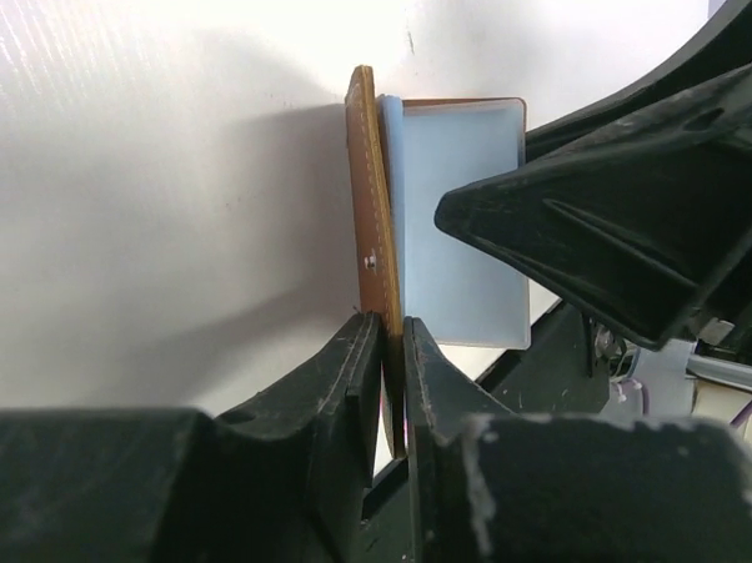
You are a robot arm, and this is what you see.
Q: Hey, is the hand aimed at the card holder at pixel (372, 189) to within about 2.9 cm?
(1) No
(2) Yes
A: (1) No
